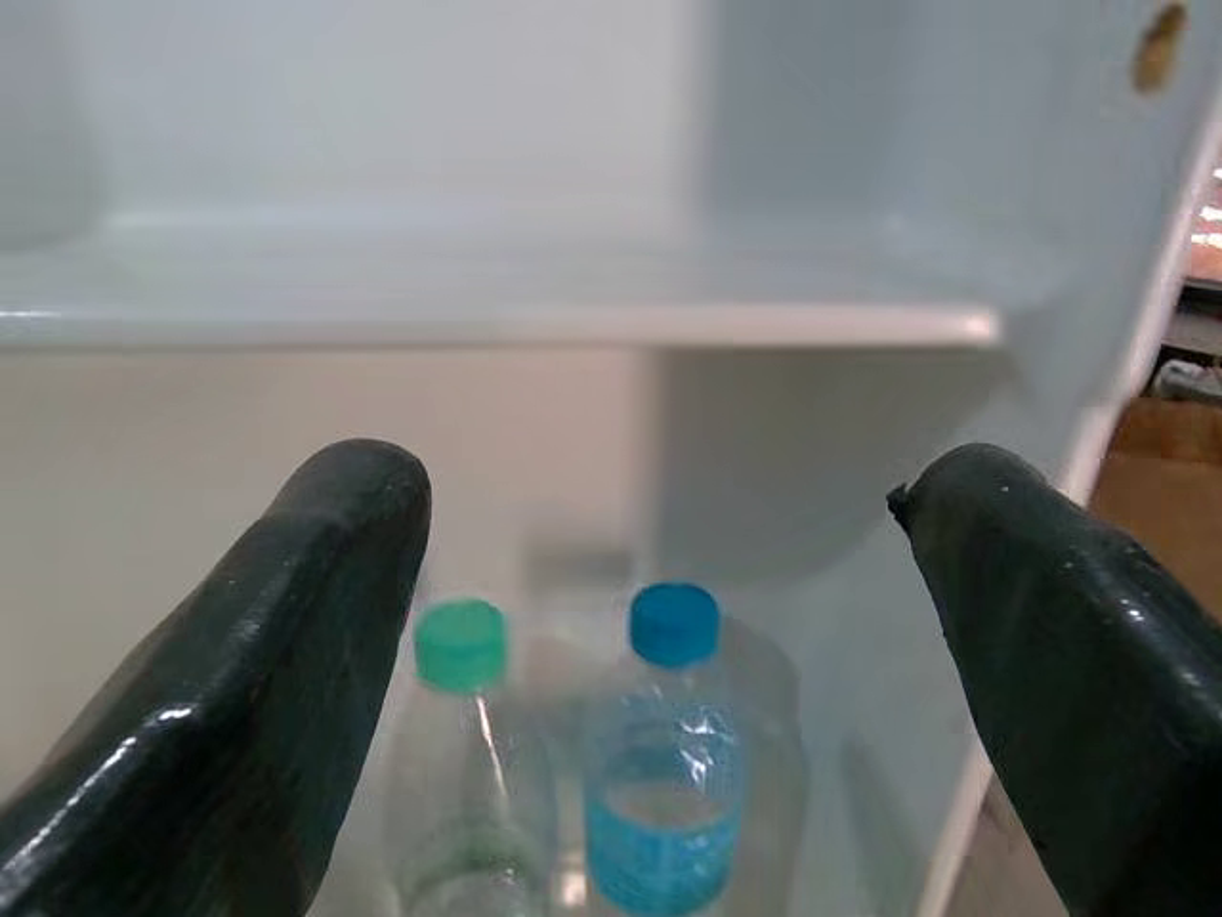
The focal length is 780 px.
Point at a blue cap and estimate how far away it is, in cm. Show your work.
Location: (673, 619)
Edges: (631, 625), (716, 625)
Size in pixels = 716 - 631 = 85 px
Real size: about 2.6 cm
Depth = focal length * real size / size in pixels = 780 * 2.6 / 85 = 23.9 cm
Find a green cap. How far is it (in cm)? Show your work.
Location: (461, 635)
Edges: (461, 600), (461, 692)
Size in pixels = 692 - 600 = 92 px
Real size: about 3.0 cm
Depth = focal length * real size / size in pixels = 780 * 3.0 / 92 = 25.4 cm
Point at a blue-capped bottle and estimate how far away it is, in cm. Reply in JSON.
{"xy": [663, 753], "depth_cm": 25.4}
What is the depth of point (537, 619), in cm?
27.7
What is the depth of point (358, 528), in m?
0.075
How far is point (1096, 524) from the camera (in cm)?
7.4
